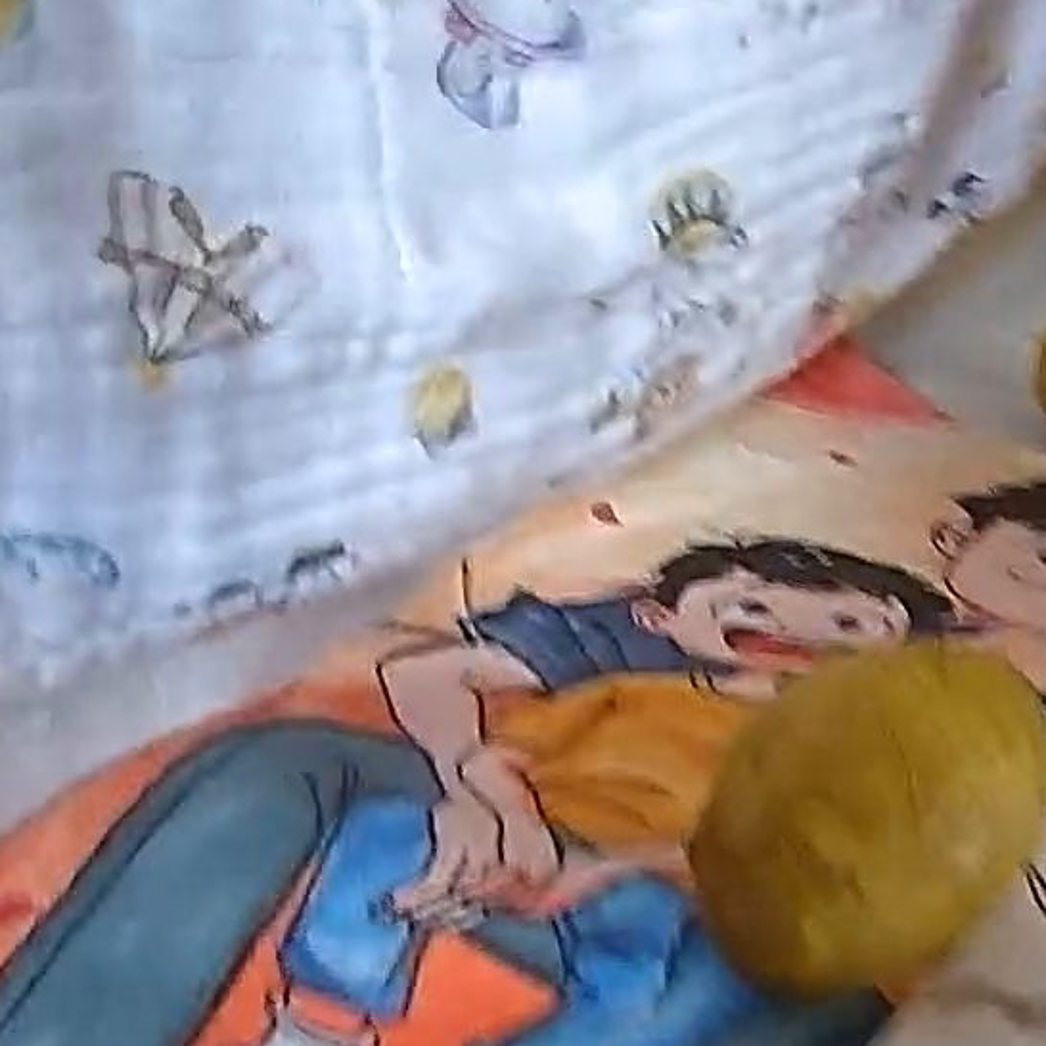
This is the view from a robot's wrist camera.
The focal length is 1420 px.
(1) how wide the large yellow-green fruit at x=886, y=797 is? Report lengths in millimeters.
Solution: 49
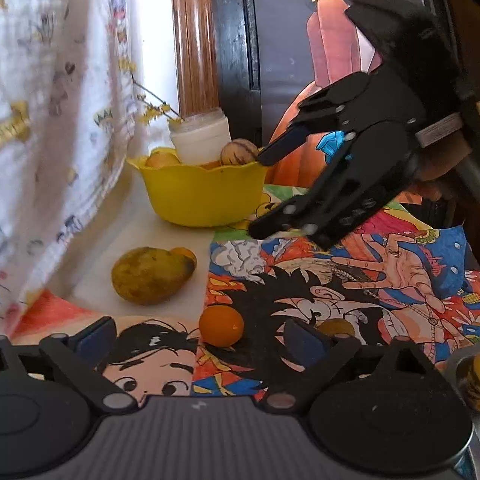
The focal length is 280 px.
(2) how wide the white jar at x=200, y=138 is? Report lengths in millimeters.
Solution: 75
